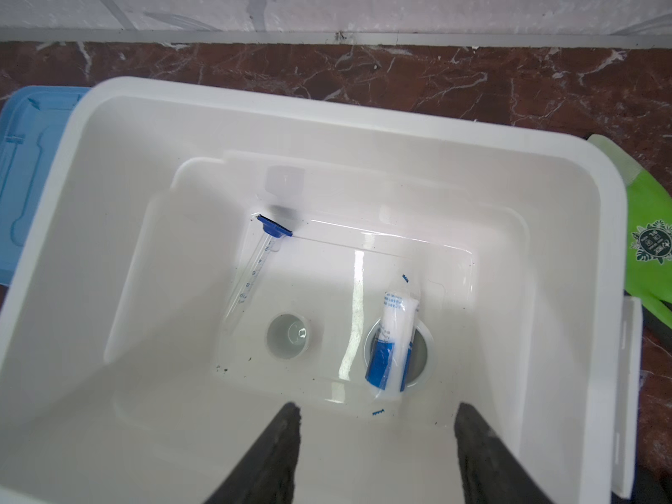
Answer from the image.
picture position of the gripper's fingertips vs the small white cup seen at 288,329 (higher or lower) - lower
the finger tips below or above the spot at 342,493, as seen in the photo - above
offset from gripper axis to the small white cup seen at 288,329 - 0.083 m left, then 0.103 m down
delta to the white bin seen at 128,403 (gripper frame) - 0.192 m left, then 0.112 m down, then 0.091 m forward
